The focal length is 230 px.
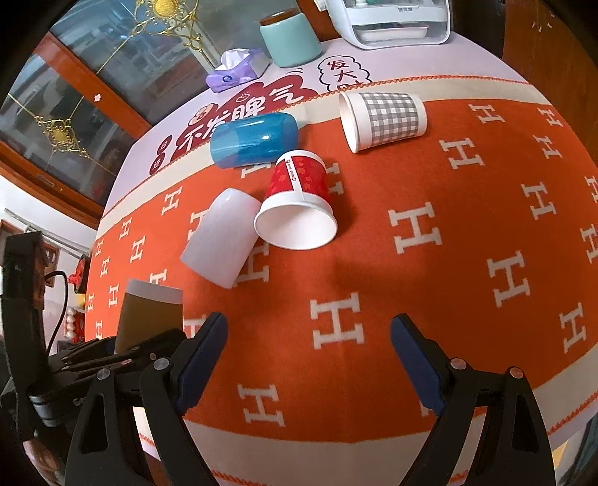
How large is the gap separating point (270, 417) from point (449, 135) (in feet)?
1.27

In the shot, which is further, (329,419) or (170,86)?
(170,86)

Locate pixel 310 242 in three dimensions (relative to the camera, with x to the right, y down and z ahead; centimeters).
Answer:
(0.1, -1.5, 22.8)

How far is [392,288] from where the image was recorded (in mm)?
197

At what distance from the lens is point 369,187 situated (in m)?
0.23

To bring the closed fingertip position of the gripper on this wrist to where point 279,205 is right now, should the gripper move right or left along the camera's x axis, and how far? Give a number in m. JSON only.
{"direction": "left", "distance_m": 0.024}

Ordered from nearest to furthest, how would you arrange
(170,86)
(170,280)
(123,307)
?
(123,307), (170,280), (170,86)

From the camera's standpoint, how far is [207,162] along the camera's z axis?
0.34 metres

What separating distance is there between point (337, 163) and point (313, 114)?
114mm

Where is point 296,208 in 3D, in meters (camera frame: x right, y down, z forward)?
(-0.011, -0.042, 0.196)

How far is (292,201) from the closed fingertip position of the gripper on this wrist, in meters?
0.09

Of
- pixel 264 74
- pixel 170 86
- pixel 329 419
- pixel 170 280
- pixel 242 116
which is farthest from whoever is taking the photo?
pixel 170 86

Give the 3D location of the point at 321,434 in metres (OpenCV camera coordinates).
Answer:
(0.012, 0.170, 0.172)

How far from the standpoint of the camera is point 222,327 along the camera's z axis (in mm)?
112

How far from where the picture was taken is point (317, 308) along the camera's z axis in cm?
21.3

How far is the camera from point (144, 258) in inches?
12.92

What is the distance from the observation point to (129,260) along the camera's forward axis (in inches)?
13.72

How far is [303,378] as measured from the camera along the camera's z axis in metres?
0.20

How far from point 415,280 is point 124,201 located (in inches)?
25.65

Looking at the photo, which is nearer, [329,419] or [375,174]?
[329,419]

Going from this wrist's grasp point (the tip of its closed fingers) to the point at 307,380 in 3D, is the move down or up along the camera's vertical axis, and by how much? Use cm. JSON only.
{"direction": "down", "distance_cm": 8.0}

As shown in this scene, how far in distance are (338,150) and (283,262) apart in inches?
6.06

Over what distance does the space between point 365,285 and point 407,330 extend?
0.11 metres

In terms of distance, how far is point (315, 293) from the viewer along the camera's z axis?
0.717ft

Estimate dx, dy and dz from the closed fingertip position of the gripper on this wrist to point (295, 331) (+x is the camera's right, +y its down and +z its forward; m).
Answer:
(-0.014, 0.035, 0.084)

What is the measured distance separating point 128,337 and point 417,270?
26.1cm
